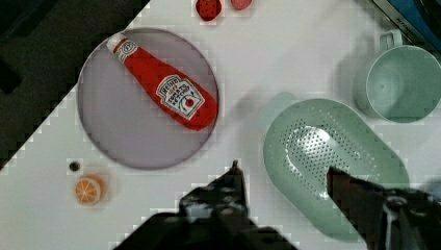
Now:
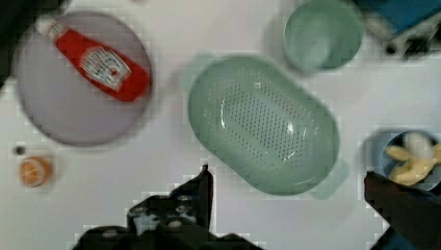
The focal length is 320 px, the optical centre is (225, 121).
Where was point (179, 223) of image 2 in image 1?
on the gripper
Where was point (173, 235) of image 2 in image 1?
on the gripper
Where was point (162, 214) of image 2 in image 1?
on the gripper
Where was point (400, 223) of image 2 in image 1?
on the gripper
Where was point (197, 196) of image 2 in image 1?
on the gripper
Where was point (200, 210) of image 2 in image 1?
on the gripper
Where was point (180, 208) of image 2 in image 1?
on the gripper
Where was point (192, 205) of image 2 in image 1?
on the gripper
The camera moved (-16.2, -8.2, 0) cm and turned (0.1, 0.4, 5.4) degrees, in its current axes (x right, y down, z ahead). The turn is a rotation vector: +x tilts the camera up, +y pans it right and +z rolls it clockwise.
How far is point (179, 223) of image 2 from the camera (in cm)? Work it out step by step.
Match in image 1: it moves with the camera, so can't triangulate
Estimated depth ≈ 10.1 cm
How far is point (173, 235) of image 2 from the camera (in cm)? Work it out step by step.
Match in image 1: it moves with the camera, so can't triangulate
Estimated depth ≈ 9.5 cm
